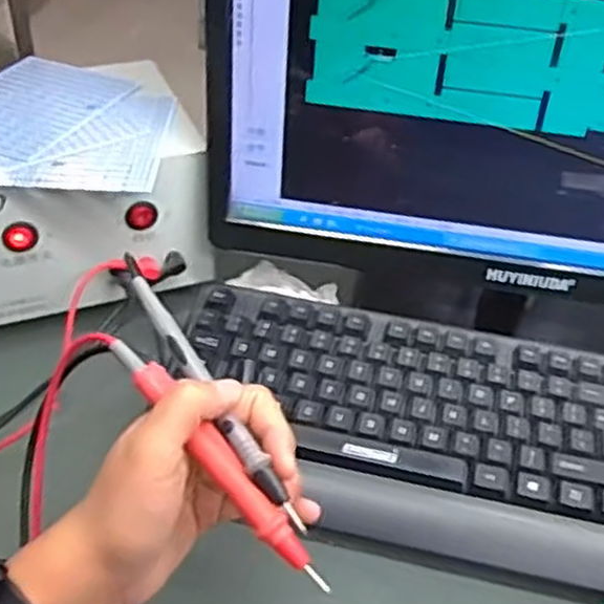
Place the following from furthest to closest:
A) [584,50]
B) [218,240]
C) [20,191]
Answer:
[218,240], [20,191], [584,50]

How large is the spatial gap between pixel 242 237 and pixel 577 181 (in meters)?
0.372

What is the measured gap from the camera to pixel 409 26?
0.472 m

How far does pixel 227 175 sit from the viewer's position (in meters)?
0.550

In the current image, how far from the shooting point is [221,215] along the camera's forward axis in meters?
0.565

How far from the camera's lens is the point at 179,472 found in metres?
0.343

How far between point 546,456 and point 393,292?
0.680ft

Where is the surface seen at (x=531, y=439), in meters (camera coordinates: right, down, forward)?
(0.137, 0.083, 0.480)

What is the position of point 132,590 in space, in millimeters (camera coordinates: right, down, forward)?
(-75, 127, 352)

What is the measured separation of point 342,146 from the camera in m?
0.713

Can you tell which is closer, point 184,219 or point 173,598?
point 173,598

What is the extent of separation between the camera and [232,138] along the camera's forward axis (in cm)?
53.2

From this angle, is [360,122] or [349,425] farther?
[360,122]

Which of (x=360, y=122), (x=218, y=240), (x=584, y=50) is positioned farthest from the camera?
(x=360, y=122)

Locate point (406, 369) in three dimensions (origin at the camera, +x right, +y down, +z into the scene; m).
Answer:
(0.067, 0.043, 0.517)

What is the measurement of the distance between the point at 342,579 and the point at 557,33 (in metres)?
0.327

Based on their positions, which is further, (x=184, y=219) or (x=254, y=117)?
(x=184, y=219)

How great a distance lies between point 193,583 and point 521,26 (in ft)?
1.162

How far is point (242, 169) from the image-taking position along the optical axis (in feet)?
1.785

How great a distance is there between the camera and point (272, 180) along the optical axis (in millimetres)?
541

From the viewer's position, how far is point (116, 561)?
33.0cm

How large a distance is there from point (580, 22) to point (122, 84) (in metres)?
0.337

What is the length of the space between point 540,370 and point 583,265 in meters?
0.074
